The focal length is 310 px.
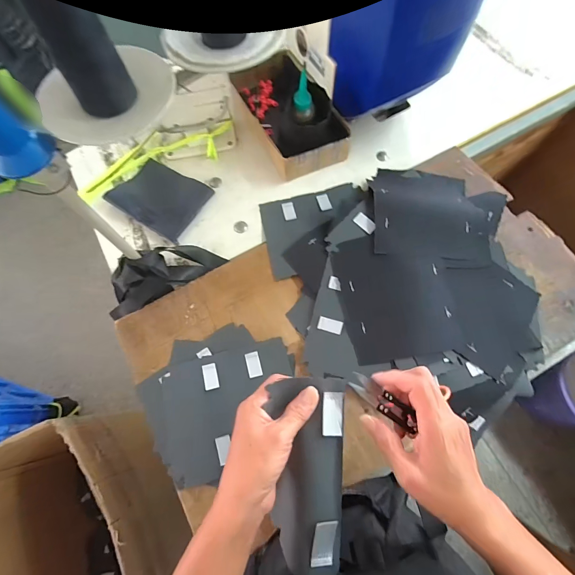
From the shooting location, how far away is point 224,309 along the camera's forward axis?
0.519 meters

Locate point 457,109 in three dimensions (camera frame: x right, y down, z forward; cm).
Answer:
(38.0, -39.6, 68.9)

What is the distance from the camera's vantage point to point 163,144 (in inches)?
25.75

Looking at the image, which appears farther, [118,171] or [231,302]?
[118,171]

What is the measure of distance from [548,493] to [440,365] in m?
1.201

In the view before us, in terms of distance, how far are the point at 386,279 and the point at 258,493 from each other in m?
0.347

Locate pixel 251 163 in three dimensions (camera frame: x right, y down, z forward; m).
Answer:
(-0.075, -0.258, 0.643)

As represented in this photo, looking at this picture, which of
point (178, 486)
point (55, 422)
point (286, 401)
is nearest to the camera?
point (286, 401)

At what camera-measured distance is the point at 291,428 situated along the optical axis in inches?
10.31

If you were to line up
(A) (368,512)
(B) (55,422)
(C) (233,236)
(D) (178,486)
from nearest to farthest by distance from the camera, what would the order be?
1. (A) (368,512)
2. (D) (178,486)
3. (C) (233,236)
4. (B) (55,422)

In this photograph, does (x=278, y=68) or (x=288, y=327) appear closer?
(x=288, y=327)

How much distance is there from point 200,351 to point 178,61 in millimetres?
381

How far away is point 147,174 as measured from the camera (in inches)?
24.94

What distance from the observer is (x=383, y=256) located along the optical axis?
0.491 meters

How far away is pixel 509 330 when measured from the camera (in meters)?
0.471

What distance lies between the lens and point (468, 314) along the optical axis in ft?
1.525

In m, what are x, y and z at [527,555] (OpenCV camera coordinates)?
(0.177, 0.198, 0.228)

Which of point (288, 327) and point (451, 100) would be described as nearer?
point (288, 327)

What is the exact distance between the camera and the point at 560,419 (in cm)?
113.6

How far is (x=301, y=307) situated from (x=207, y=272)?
181 millimetres

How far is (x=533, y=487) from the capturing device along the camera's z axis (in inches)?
44.72

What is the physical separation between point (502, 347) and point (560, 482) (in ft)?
3.734

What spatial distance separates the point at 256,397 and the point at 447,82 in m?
0.828
